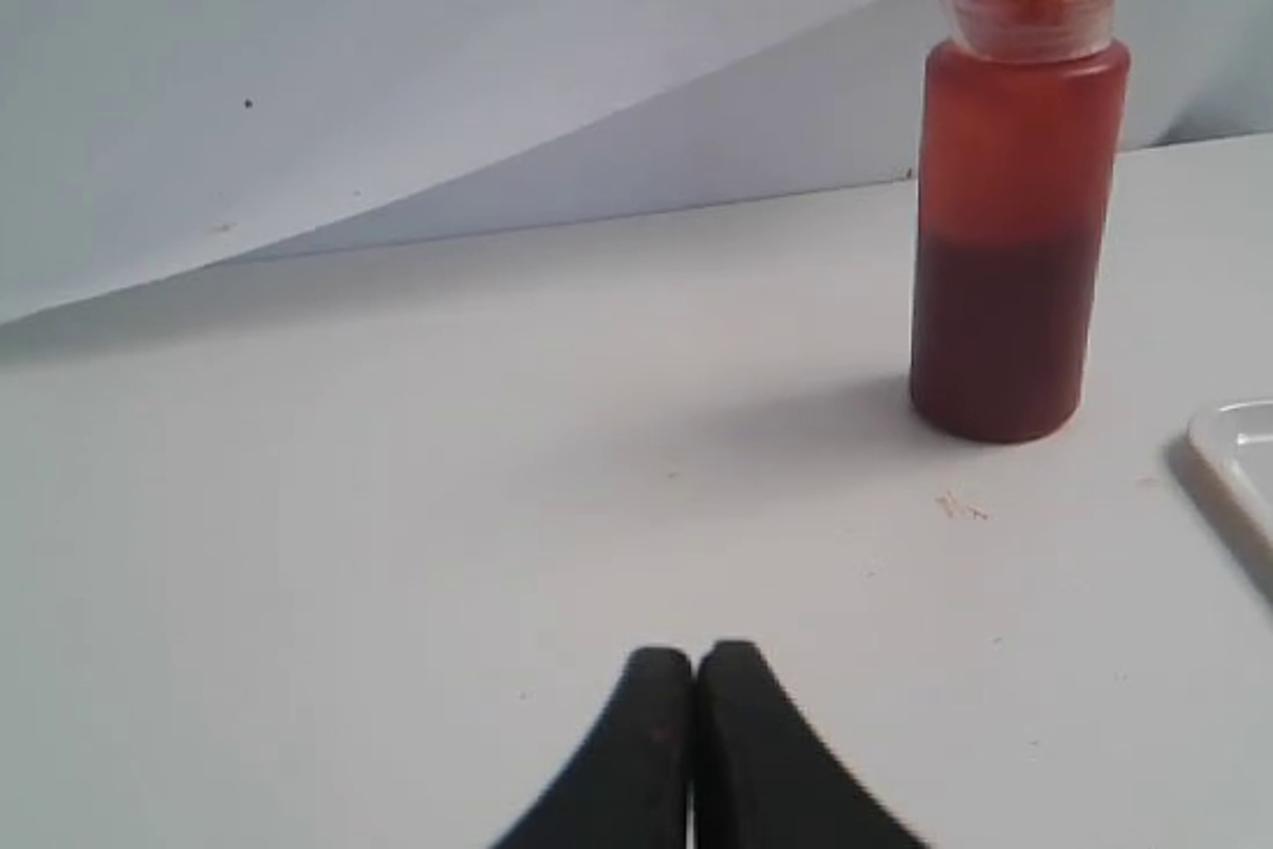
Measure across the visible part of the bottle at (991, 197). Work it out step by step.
Actual size ~ 6.7 cm
Endpoints: (919, 188), (1103, 211)
Apparent size = sqrt((1103 - 919)**2 + (211 - 188)**2) = 185 px
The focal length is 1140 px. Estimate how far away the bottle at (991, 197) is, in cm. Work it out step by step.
Depth = focal length * actual size / apparent size = 1140 * 6.7 / 185 = 41.3 cm
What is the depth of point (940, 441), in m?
0.463
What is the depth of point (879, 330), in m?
0.545
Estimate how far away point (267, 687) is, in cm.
37.5
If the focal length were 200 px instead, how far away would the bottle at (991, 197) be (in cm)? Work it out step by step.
Depth = focal length * actual size / apparent size = 200 * 6.7 / 185 = 7.2 cm
